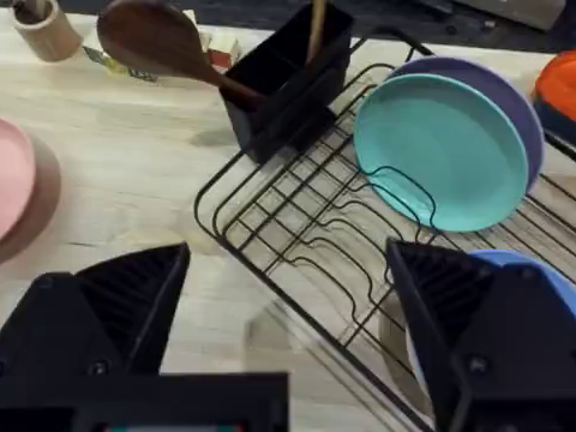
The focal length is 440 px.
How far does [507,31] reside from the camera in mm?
1709

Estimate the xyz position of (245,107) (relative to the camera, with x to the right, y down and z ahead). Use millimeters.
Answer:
(-43, -109, 436)

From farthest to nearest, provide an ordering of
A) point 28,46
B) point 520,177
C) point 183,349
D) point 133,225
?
point 28,46 > point 133,225 > point 183,349 > point 520,177

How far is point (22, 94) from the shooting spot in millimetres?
542

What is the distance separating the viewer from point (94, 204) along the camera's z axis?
1.628ft

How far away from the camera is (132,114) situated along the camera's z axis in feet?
1.760

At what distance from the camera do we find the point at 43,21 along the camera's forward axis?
0.531 m

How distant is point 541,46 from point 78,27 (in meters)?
1.723

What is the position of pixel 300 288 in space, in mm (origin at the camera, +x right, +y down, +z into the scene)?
(13, 78, 470)

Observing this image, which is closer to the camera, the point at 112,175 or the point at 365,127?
the point at 365,127

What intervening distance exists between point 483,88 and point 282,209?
234 millimetres

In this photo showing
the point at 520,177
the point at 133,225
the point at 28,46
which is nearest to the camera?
the point at 520,177

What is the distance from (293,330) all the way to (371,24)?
1.556 meters

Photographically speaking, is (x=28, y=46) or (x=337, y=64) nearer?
(x=337, y=64)

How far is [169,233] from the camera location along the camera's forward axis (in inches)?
19.17

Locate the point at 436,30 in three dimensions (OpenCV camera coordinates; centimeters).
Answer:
(57.7, -72.4, 170.7)

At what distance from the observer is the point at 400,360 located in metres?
0.445

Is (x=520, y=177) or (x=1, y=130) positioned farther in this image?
(x=1, y=130)

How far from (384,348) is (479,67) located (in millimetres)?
278

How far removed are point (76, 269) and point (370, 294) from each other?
316 millimetres

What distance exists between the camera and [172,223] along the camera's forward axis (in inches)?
19.33

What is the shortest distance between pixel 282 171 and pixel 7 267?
31.8 centimetres

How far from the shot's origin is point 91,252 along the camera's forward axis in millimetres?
478
